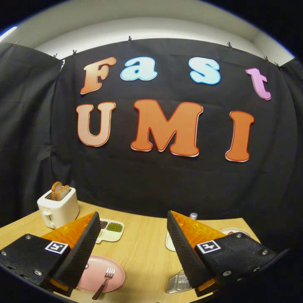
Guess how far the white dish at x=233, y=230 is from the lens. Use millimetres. The camera is 476 millimetres from the white dish at x=233, y=230.
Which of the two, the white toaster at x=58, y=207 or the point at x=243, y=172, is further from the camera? The point at x=243, y=172 is the farther one.
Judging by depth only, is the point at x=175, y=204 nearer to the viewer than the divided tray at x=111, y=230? no
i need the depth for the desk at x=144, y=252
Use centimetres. Looks like 39.4 centimetres.
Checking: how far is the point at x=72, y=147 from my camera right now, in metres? It's 0.885 metres away.
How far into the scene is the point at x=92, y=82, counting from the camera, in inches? Roughly 31.3 inches from the viewpoint.
